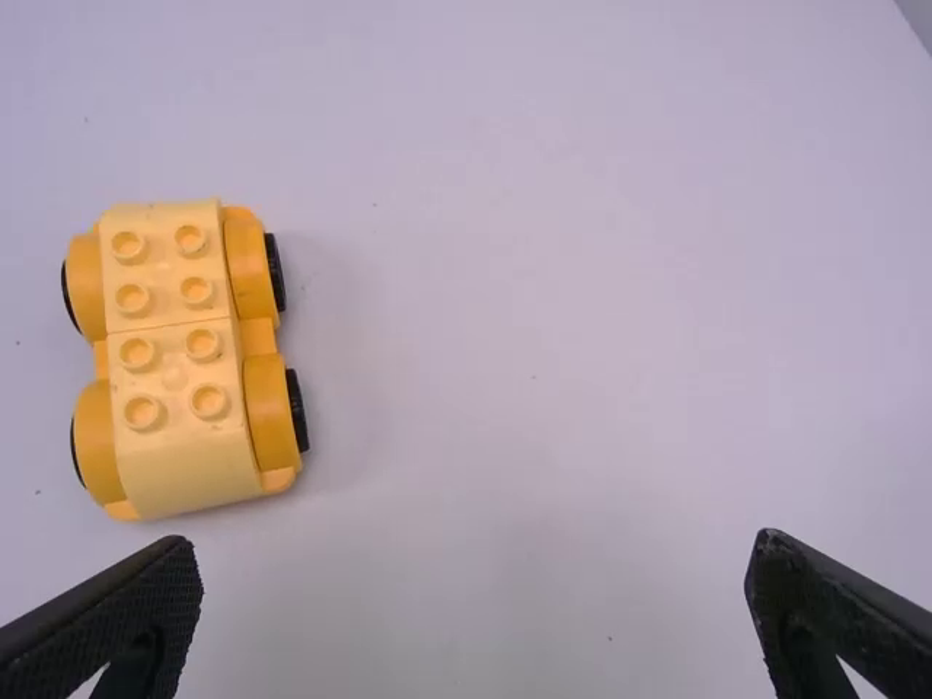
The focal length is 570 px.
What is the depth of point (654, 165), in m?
0.259
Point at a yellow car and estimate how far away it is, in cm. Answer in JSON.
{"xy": [175, 459], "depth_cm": 14.7}
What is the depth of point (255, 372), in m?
0.161
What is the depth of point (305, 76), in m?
0.235
